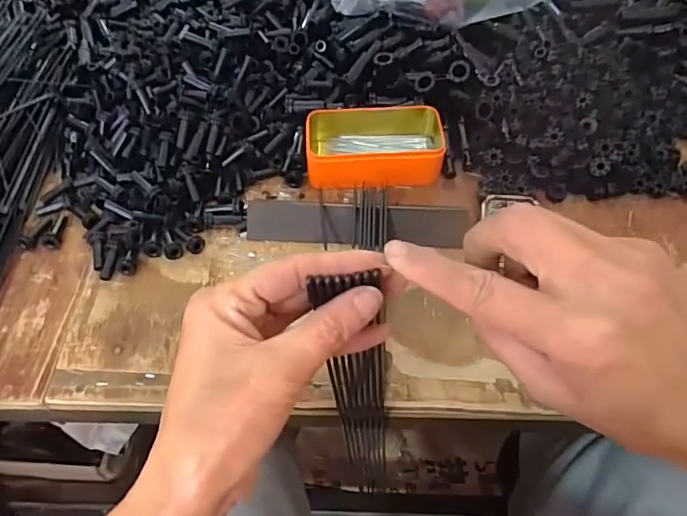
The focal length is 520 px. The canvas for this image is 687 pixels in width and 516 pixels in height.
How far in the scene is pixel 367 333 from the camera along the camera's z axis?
0.912ft

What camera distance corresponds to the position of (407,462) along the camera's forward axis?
108.6 cm

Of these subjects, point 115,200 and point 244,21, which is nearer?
point 115,200

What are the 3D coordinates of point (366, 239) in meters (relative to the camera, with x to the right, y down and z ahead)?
(0.021, -0.018, 0.493)

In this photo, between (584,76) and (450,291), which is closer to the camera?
(450,291)

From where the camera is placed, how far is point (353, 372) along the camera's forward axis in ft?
1.411

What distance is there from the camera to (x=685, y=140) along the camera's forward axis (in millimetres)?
586

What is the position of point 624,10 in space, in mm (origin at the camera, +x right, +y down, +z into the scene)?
(343, -302, 630)

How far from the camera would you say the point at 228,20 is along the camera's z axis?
60.6 centimetres

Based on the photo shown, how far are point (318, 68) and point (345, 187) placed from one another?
0.523ft

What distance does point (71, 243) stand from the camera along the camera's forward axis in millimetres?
510

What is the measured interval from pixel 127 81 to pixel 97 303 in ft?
0.812

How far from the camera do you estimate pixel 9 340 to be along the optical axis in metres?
0.454

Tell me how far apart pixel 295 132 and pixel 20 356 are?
34.2cm

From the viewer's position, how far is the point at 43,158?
0.545 metres

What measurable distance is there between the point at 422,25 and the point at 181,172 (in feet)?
1.079

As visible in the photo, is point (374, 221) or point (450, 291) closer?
point (450, 291)

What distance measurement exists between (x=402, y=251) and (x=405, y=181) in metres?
0.329

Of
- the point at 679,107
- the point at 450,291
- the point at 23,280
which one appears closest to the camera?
the point at 450,291

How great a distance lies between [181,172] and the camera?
0.534 metres

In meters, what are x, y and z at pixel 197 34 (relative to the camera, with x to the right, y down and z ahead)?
(-0.165, -0.254, 0.576)

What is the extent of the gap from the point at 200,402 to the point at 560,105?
498 mm

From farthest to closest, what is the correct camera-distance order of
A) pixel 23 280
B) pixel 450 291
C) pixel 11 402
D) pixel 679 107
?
pixel 679 107
pixel 23 280
pixel 11 402
pixel 450 291
